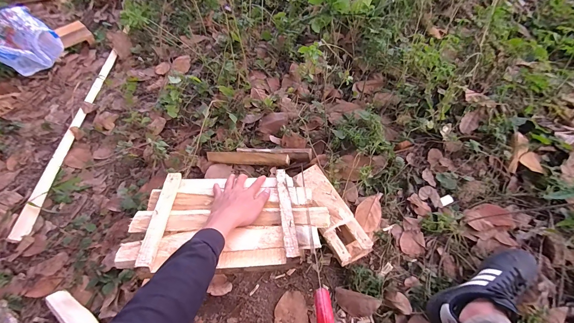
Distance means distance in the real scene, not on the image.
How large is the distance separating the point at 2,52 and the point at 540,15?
2.348m

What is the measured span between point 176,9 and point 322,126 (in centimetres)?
94.1

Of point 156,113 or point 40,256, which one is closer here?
point 40,256

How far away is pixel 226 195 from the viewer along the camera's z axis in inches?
23.33

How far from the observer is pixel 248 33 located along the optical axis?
1231mm

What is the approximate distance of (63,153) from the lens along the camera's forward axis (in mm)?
1004

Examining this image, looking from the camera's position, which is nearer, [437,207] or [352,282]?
[352,282]

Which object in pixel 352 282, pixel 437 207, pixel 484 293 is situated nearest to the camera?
pixel 484 293

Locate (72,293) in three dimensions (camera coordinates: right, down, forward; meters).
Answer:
(-0.541, 0.333, 0.737)

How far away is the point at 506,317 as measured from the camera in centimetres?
55.8

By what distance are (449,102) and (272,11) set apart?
0.911 meters

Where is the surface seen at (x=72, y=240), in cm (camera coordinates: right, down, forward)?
(-60.8, 22.5, 82.8)

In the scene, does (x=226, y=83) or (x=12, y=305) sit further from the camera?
(x=226, y=83)

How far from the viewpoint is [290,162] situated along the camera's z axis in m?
0.886

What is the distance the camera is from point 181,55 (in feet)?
4.091

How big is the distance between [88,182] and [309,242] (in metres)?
0.800

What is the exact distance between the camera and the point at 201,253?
1.373ft

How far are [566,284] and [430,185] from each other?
35.7 centimetres

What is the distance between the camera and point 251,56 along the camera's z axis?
1196 millimetres

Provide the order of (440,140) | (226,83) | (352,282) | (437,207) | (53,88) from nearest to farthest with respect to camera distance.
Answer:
1. (352,282)
2. (437,207)
3. (440,140)
4. (226,83)
5. (53,88)

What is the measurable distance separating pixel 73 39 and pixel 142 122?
0.729 meters

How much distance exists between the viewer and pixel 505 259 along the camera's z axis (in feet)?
2.153

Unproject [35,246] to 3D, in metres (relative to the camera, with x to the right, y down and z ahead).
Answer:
(-0.704, 0.239, 0.817)
